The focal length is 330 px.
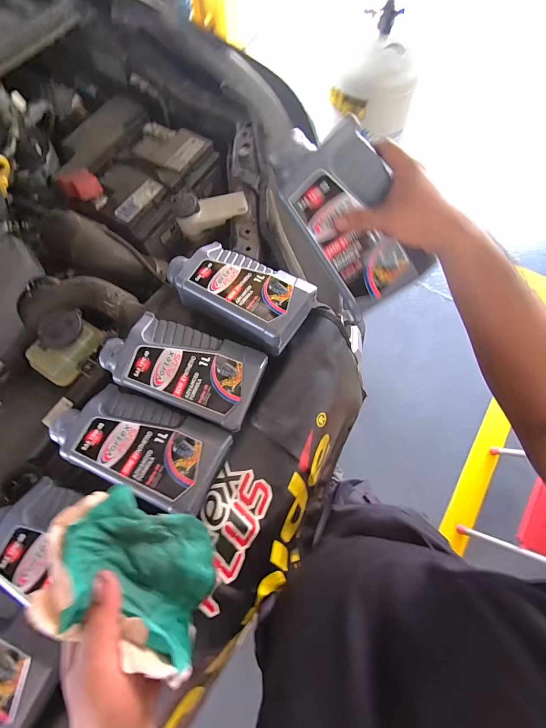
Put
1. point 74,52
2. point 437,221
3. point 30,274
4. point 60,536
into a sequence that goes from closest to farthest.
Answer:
point 60,536
point 437,221
point 30,274
point 74,52

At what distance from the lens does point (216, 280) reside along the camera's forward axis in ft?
1.626

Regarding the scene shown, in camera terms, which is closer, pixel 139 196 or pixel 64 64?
pixel 139 196

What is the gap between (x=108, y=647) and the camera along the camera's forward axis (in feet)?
0.720

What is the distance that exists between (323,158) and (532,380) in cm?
31.4

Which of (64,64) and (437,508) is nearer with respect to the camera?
(64,64)

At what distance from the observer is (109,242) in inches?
23.32

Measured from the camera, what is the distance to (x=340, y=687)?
24.0 cm

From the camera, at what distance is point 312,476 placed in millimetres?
531

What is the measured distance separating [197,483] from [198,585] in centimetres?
12.2

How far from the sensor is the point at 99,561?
0.878ft

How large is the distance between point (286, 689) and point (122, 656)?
0.140m

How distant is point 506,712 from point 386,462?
1.578 m

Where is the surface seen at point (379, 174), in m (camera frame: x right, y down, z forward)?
(0.120, -0.213, 0.375)

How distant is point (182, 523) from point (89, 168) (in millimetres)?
728

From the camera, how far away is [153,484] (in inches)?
15.92

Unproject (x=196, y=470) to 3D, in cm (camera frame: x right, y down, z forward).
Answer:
(-9.5, 13.2, 41.6)

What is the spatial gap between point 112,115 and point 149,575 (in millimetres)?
955

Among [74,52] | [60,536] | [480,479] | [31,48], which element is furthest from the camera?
[480,479]

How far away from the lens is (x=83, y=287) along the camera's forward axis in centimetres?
55.4

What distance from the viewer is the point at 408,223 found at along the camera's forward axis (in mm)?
356

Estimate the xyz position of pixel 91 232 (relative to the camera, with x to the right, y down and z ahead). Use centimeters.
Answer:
(-31.4, -22.9, 58.0)

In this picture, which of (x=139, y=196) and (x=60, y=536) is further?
(x=139, y=196)
